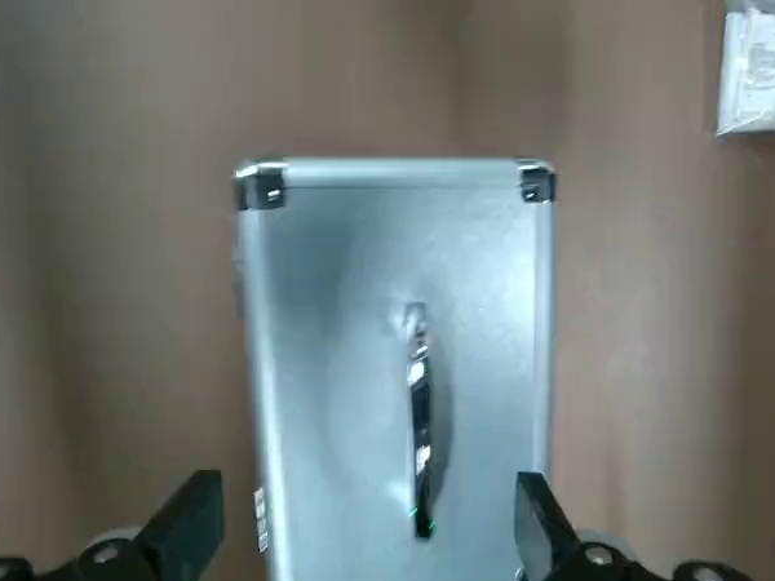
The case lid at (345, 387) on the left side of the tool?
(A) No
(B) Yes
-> B
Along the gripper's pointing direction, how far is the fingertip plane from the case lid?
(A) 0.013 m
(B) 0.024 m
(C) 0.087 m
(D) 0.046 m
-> C
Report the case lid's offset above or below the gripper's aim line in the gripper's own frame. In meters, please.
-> Up 0.006 m.
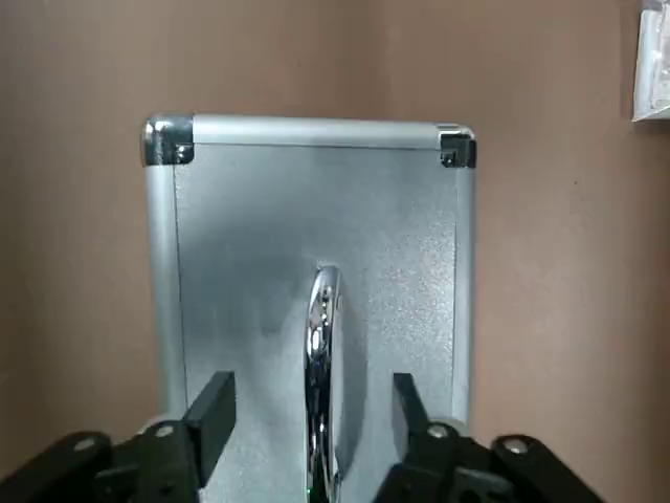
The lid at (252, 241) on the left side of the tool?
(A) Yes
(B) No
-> A
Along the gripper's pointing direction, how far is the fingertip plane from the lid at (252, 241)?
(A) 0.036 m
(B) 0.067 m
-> A
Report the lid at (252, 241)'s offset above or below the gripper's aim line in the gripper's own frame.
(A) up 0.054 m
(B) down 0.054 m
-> A
